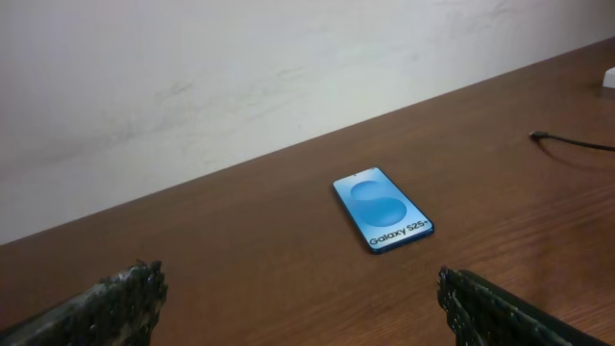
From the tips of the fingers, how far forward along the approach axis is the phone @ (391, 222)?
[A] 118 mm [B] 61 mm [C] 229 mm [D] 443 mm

[C] 229 mm

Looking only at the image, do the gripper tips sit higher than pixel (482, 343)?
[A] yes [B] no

[A] yes

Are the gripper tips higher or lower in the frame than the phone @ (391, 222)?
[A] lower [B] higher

[A] lower

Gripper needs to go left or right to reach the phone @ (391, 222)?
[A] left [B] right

[B] right

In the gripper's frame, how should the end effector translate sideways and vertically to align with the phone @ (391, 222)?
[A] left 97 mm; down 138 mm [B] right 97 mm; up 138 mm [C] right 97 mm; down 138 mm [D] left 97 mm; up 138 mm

[C] right 97 mm; down 138 mm

